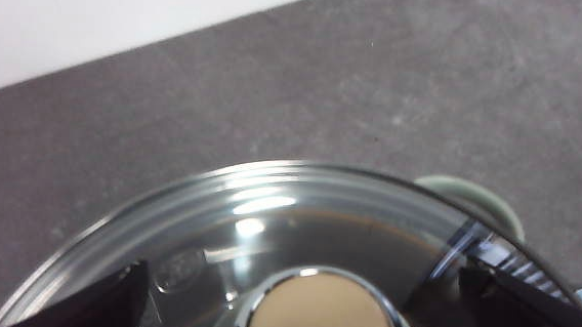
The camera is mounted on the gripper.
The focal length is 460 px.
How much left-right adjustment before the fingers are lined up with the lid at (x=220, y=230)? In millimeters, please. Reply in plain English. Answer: The lateral shift required before the jaws line up with the lid at (x=220, y=230) is 43 millimeters to the left.
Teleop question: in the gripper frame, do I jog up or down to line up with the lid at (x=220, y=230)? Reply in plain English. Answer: In the tool frame, the vertical direction toward the lid at (x=220, y=230) is down.
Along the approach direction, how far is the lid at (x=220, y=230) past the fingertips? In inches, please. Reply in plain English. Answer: Counting only the direction the gripper points, the lid at (x=220, y=230) is ahead of the jaw tips by 3.7 inches.
